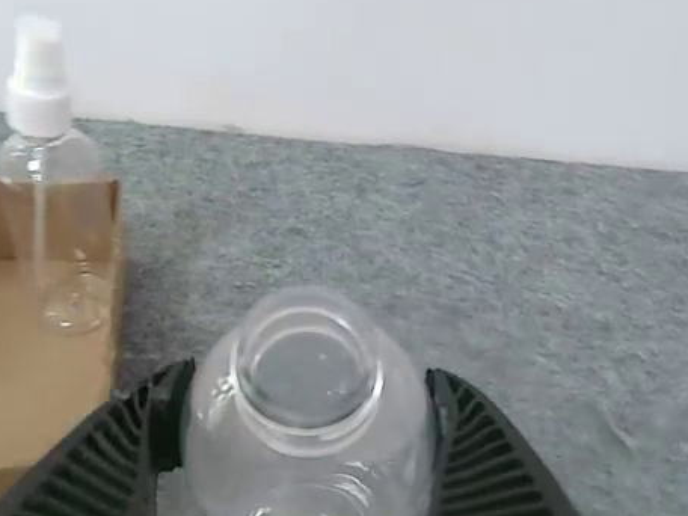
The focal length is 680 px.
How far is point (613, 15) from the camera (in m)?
0.46
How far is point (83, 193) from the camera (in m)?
0.31
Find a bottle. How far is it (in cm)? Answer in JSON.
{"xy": [56, 190], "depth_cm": 29.8}
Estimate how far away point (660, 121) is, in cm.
51.0
